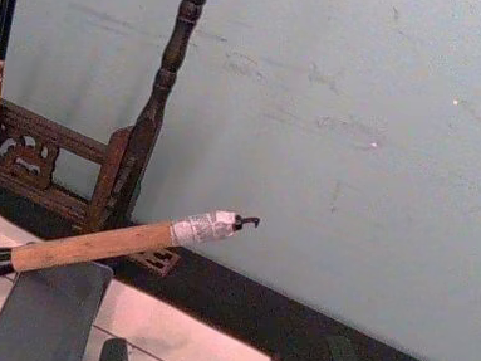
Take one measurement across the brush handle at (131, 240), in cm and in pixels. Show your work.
Real span ≈ 11.4 cm
Endpoints: (11, 261), (236, 222)
Span in the image = √((236 − 11)² + (261 − 222)²) = 228 px
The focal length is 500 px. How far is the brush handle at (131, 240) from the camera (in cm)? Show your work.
Distance from the camera = focal length × real span / span in the image = 500 × 11.4 / 228 = 25.0 cm
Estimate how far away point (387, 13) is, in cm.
34.9
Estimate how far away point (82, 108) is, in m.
0.44
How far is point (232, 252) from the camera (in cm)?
45.2
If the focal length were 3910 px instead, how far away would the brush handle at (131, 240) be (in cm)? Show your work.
Distance from the camera = focal length × real span / span in the image = 3910 × 11.4 / 228 = 195.5 cm
